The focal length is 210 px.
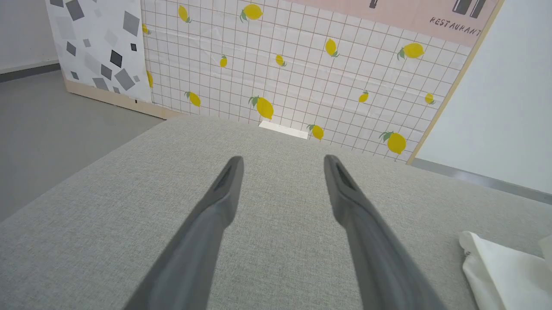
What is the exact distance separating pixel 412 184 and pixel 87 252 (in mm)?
447

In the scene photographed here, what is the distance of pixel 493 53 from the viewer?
82.2 centimetres

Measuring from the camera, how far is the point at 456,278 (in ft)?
0.720

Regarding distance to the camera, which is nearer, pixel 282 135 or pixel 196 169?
pixel 196 169

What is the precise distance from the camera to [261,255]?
0.691ft

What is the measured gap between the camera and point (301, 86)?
0.884m

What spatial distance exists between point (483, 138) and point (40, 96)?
237.6 centimetres

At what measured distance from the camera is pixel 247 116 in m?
1.007

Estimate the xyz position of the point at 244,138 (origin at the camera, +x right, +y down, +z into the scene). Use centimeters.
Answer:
(-6.1, -1.8, 41.4)

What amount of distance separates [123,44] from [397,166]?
1194 millimetres

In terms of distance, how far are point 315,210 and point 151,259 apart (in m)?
0.186

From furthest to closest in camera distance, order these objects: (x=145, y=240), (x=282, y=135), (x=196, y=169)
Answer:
1. (x=282, y=135)
2. (x=196, y=169)
3. (x=145, y=240)

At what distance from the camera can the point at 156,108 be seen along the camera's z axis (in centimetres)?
110.1

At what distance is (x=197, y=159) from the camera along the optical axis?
12.92 inches

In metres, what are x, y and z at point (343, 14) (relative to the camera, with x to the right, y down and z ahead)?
(0.239, -0.467, 0.732)

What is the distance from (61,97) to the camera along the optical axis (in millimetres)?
1173

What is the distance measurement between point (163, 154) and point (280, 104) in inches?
26.66

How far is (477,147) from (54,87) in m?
2.438

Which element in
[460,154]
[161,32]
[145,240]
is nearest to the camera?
[145,240]

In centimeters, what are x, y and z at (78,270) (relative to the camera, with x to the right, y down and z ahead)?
(-16.6, 10.4, 16.8)

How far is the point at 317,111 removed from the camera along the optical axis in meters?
0.925

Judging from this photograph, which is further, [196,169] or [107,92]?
[107,92]

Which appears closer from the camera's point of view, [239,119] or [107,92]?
[239,119]
